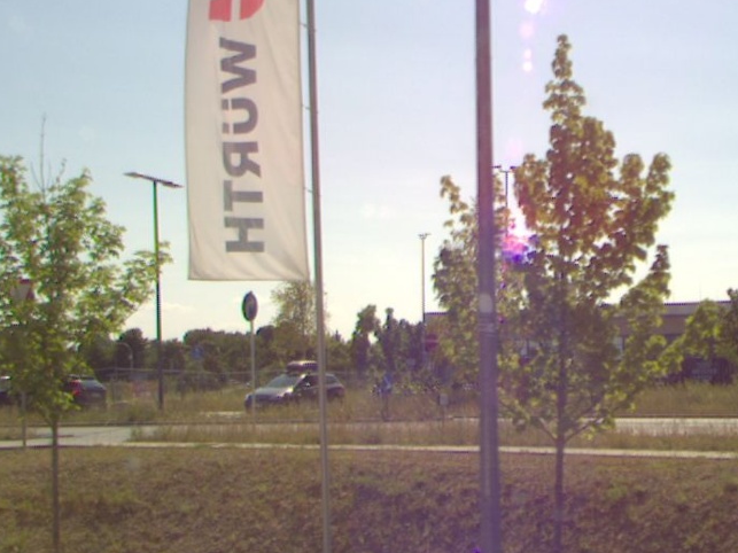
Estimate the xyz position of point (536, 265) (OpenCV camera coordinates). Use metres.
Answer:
(1.64, -0.11, 10.88)

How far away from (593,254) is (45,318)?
283 inches

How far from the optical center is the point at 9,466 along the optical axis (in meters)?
18.1

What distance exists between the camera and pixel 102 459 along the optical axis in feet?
59.6

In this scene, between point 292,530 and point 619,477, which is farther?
point 292,530

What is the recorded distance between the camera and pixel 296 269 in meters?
13.4

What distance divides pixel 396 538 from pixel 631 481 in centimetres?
311

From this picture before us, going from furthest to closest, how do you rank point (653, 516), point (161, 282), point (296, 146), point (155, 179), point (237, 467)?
1. point (155, 179)
2. point (237, 467)
3. point (161, 282)
4. point (296, 146)
5. point (653, 516)

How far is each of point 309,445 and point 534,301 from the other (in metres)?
9.09

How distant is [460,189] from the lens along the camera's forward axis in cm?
1116

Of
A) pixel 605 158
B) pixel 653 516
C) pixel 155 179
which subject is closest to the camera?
pixel 605 158

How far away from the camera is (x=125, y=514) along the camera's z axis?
54.2 ft

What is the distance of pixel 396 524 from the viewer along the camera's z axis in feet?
47.7

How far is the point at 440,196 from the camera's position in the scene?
11.0 m

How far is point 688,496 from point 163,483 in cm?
805

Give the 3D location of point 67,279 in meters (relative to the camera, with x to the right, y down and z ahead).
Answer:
(-3.40, 0.05, 13.33)

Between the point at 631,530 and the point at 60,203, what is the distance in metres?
7.78

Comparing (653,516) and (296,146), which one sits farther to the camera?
(296,146)

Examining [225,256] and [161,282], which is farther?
[161,282]

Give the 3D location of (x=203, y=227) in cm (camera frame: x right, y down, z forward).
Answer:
(-190, -54, 1360)

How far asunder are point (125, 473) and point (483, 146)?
11991mm

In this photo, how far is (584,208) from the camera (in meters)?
10.1

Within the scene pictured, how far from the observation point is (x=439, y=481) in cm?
1509
